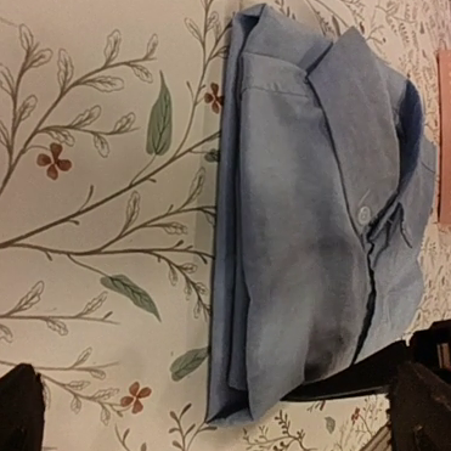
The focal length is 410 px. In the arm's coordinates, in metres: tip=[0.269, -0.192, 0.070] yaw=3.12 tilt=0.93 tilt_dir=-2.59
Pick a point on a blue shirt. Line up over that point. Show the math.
Blue shirt: pixel (327, 163)
Going straight down, the gripper lands at: (78, 325)
Error right in the picture: about 0.133 m
Error up in the picture: about 0.063 m
Picture right, in the arm's axes = (cos(yaw), sin(yaw)) = (cos(3.12), sin(3.12)) = (-1.000, 0.022)
Picture up, in the arm's axes = (-sin(yaw), cos(yaw)) = (-0.022, -1.000)
Move = error right * picture right + error up * picture up = 0.133 * (-1.000, 0.022) + 0.063 * (-0.022, -1.000) = (-0.134, -0.060) m
Goal = tip + move = (0.269, -0.192) + (-0.134, -0.060) = (0.135, -0.252) m
Distance to move = sqrt((-0.134)^2 + (-0.060)^2) = 0.147 m
Lined up before the move (within 0.02 m)? 0.147 >= 0.02, so no
